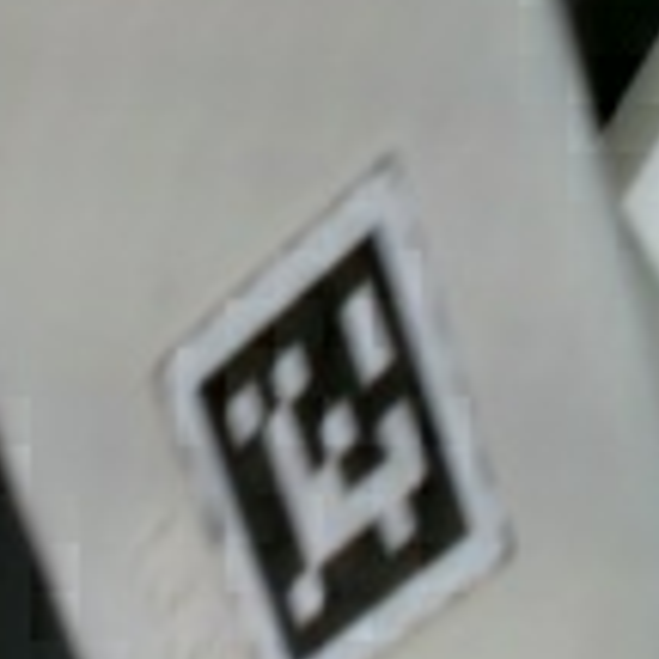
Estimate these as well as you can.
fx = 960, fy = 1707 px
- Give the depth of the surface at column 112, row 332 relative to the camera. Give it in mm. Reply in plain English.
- The depth at the surface at column 112, row 332 is 89 mm.
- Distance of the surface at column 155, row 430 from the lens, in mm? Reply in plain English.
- Relative to the camera, the surface at column 155, row 430 sits at a depth of 91 mm.
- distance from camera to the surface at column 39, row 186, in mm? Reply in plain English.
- The estimated depth of the surface at column 39, row 186 from the camera is 87 mm.
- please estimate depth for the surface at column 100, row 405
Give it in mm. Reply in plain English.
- The surface at column 100, row 405 appears at a camera distance of 90 mm.
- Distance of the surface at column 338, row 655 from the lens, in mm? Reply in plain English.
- The range from the camera to the surface at column 338, row 655 is 95 mm.
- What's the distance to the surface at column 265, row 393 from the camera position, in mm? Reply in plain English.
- From the lens, the surface at column 265, row 393 is about 91 mm away.
